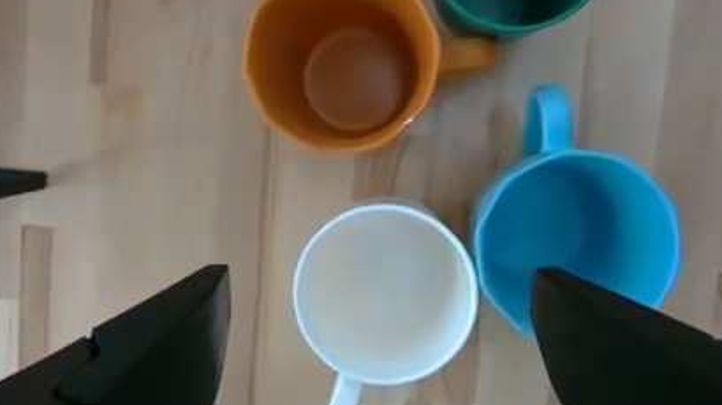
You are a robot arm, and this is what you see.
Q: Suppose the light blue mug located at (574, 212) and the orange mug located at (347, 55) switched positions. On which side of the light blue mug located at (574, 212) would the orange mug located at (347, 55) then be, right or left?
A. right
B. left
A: A
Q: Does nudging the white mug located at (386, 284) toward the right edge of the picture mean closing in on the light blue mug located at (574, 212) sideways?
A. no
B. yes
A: B
